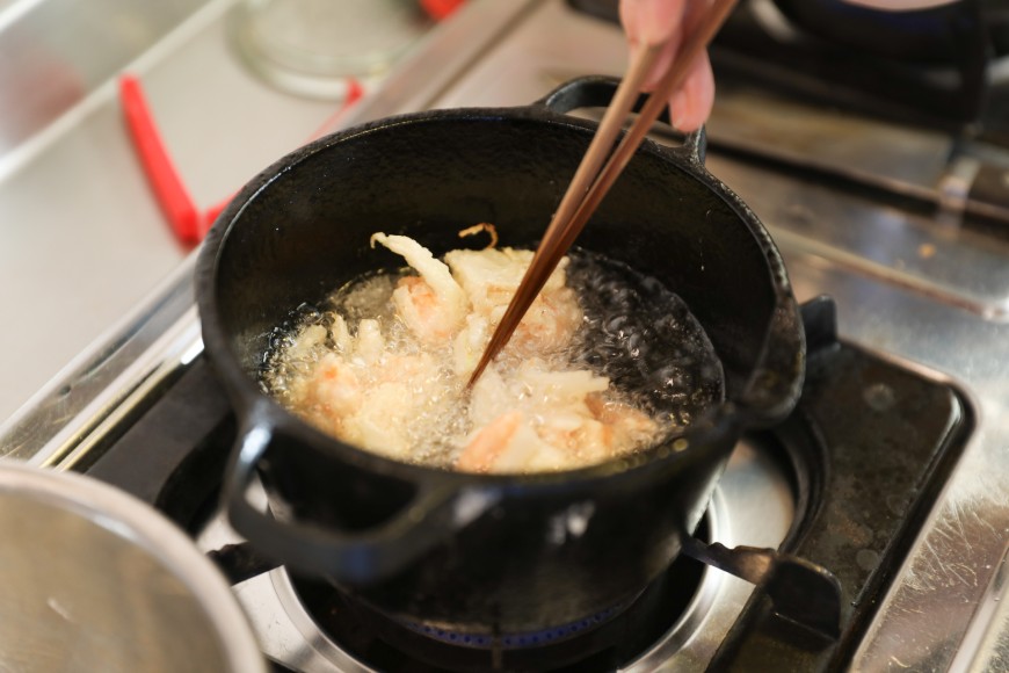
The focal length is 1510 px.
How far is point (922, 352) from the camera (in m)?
0.675
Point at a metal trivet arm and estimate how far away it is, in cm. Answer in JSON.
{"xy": [781, 583], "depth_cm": 55.4}
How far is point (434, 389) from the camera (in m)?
0.581
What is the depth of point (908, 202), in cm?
75.2
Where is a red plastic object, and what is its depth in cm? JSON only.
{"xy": [166, 169], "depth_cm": 78.0}
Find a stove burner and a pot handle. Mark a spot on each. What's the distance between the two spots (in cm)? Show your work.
Stove burner: pixel (520, 638), depth: about 55.2 cm
Pot handle: pixel (345, 545), depth: about 43.8 cm
Gap in the image plane: about 7.2 cm
Depth gap = 55.2 - 43.8 = 11.4 cm
Total distance = sqrt(gap in the image plane^2 + depth gap^2) = sqrt(7.2^2 + 11.4^2) = 13.5 cm
